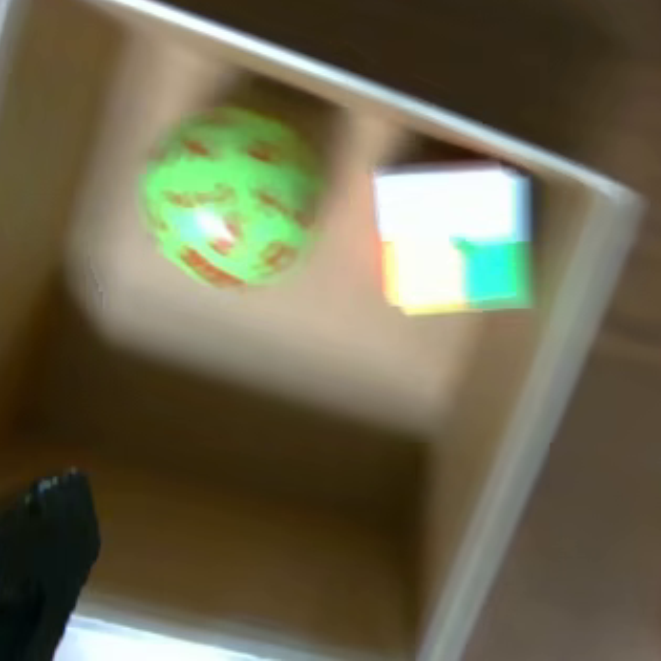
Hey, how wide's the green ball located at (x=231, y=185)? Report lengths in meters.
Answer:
Roughly 0.058 m.
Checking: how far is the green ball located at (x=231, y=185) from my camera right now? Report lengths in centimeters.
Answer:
Roughly 22.8 cm.
